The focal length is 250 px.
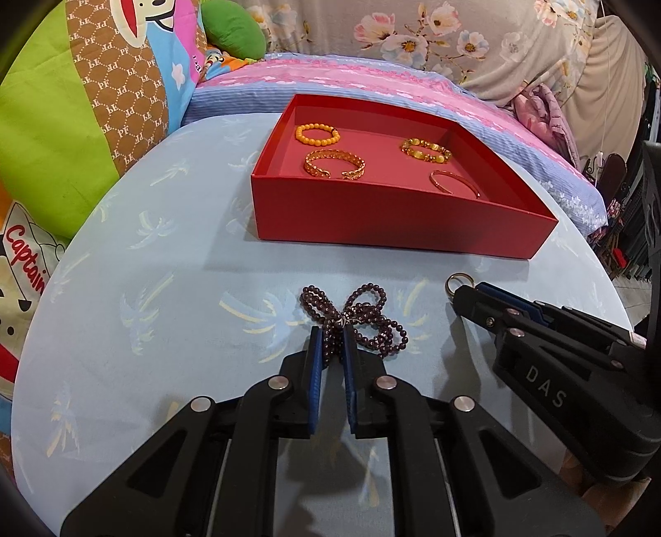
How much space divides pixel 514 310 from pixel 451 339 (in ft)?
0.144

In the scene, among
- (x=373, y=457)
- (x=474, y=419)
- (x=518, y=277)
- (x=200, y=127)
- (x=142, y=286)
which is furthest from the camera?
(x=200, y=127)

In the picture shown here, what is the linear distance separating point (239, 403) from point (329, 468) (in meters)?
0.056

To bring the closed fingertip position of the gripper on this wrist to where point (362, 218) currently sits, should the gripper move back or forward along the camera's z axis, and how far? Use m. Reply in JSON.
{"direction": "forward", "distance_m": 0.020}

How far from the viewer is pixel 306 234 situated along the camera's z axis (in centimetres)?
16.0

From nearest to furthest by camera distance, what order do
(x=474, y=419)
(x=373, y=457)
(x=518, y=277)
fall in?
(x=474, y=419), (x=373, y=457), (x=518, y=277)

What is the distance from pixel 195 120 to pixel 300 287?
46.0cm

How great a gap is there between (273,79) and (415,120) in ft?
1.045

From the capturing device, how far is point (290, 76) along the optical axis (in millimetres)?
437

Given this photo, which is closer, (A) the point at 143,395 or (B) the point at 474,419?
(B) the point at 474,419

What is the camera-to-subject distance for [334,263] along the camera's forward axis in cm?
16.0

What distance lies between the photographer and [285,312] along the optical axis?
13.5cm

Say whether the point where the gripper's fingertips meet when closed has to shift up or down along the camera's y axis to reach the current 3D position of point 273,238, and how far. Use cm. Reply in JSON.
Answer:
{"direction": "up", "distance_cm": 5.4}

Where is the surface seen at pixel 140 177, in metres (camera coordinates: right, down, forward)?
(-0.211, -0.101, 0.210)

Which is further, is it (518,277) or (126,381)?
(518,277)

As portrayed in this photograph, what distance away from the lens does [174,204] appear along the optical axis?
7.22 inches

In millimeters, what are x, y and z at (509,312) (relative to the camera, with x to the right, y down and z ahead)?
(85, 21, 98)

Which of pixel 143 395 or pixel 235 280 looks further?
pixel 235 280

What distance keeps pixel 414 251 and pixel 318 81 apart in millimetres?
462

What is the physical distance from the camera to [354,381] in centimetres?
7.9

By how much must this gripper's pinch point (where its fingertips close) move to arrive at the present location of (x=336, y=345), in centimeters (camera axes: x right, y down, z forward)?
(0.3, 0.4, -0.7)

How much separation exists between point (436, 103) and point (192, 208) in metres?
0.557

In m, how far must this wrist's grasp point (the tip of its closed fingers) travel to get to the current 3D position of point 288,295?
0.032

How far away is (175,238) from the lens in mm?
160

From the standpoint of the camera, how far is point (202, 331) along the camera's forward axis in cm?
12.0

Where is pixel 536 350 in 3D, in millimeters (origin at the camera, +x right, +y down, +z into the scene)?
(70, 28, 62)

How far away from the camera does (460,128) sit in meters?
0.290
